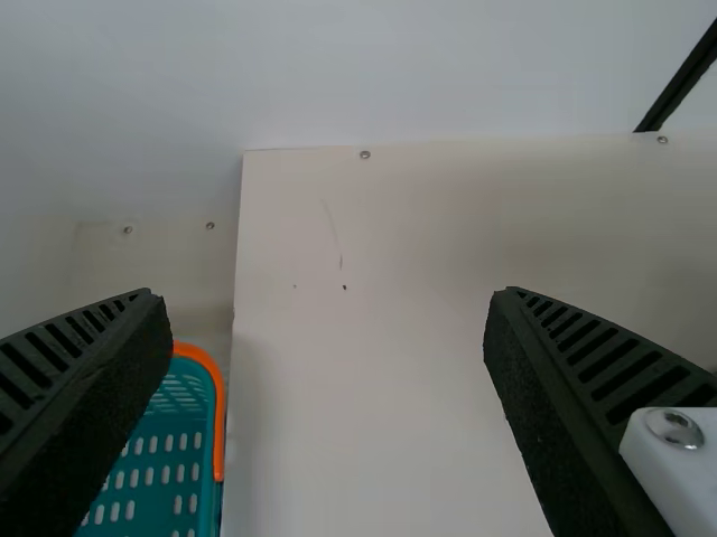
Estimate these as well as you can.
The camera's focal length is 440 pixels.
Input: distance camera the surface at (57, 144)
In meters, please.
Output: Seen from the camera, the surface at (57, 144) lies at a depth of 0.580 meters.
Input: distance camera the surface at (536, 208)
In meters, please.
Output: Seen from the camera, the surface at (536, 208) lies at a depth of 0.572 meters.
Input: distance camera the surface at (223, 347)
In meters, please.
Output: Seen from the camera, the surface at (223, 347) lies at a depth of 0.623 meters.
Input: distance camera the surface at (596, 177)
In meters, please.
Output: Seen from the camera, the surface at (596, 177) lies at a depth of 0.598 meters.
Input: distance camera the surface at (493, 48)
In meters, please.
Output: Seen from the camera, the surface at (493, 48) lies at a depth of 0.507 meters.
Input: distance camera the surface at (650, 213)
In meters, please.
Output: Seen from the camera, the surface at (650, 213) lies at a depth of 0.570 meters.
